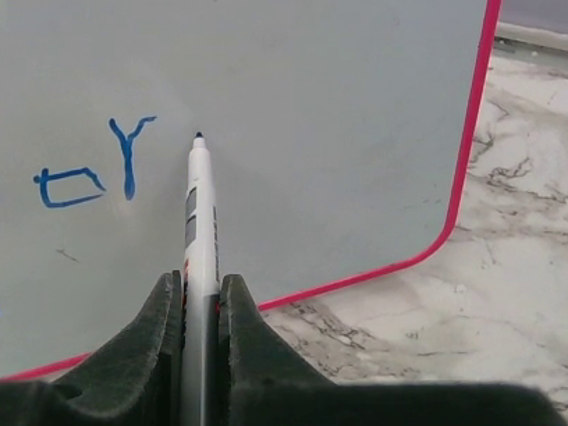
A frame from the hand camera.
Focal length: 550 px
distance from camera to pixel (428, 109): 0.232 metres
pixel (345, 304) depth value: 0.305 metres
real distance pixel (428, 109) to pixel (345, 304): 0.121 metres
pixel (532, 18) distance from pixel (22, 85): 0.384 metres
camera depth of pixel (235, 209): 0.231 metres
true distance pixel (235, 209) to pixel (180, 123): 0.050 metres
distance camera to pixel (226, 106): 0.198 metres
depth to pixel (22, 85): 0.167 metres
